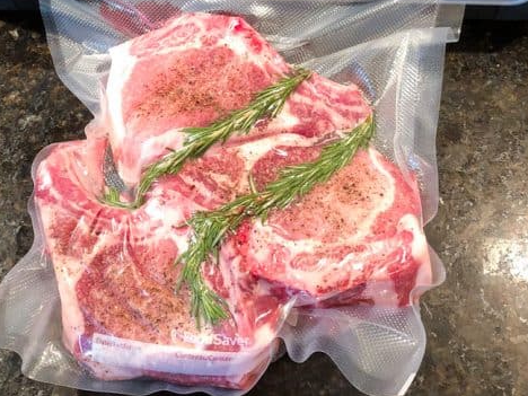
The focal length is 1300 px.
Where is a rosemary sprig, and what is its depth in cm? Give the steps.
Location: (261, 210)
Edge pixels: (177, 287), (371, 115)
Apparent span = √((371 − 177)² + (287 − 115)²) = 259 px
Actual span ≈ 15.4 cm
Depth = focal length × actual span / apparent span = 1300 × 15.4 / 259 = 77.3 cm
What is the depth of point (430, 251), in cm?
78.7
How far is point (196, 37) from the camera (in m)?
0.840
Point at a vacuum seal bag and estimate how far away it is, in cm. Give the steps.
Location: (232, 192)
Edge pixels: (19, 354), (459, 12)
Apparent span = √((459 − 19)² + (354 − 12)²) = 557 px
Actual span ≈ 33.9 cm
Depth = focal length × actual span / apparent span = 1300 × 33.9 / 557 = 79.1 cm
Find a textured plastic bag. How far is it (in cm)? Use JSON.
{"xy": [304, 331], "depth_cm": 76.8}
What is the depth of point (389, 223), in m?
0.772
